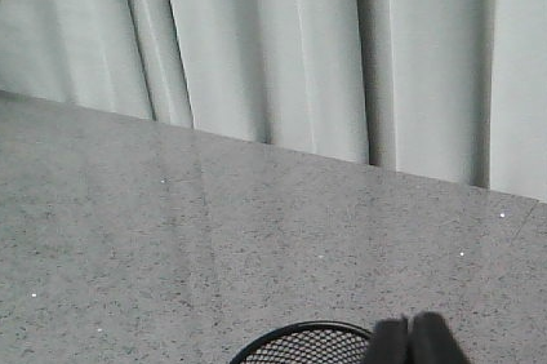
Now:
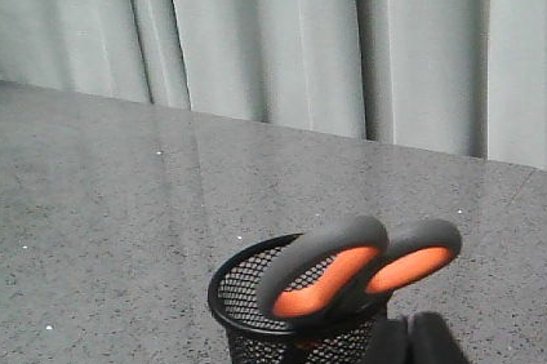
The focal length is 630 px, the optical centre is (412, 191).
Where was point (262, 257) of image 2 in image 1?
[269, 348]
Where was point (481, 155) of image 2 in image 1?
[484, 185]
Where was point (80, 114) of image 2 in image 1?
[83, 133]
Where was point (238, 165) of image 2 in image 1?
[241, 196]
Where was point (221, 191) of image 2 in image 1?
[225, 227]
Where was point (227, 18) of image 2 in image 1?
[229, 41]
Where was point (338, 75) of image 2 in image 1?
[341, 101]
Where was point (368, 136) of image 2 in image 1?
[371, 161]
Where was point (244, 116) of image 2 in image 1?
[247, 137]
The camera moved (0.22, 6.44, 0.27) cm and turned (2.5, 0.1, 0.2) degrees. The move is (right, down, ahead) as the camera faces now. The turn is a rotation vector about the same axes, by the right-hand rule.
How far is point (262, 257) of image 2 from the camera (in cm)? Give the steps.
Match in image 1: (269, 348)
Lens distortion: small
Without the rotation = (269, 348) rotated by (-2.5, -0.1, -0.2) degrees = (267, 378)
Parallax in y = 378 - 257 = 121 px
Pixels from centre = 378 - 191 = 187 px
Depth = (focal length × move down - pixels from centre × move ahead) / parallax = (630 × 6.44 - 187 × 0.27) / 121 = (4057.2 - 50.49) / 121 = 4006.71 / 121 = 33.1 cm
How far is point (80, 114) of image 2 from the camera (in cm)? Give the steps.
Match in image 1: (83, 133)
Lens distortion: small
Without the rotation = (83, 133) rotated by (-2.5, -0.1, -0.2) degrees = (82, 162)
Parallax in y = 162 - 114 = 48 px
Pixels from centre = 162 - 191 = -29 px
Depth = (focal length × move down - pixels from centre × move ahead) / parallax = (630 × 6.44 - (-29) × 0.27) / 48 = (4057.2 - (-7.83)) / 48 = 4065.03 / 48 = 84.7 cm
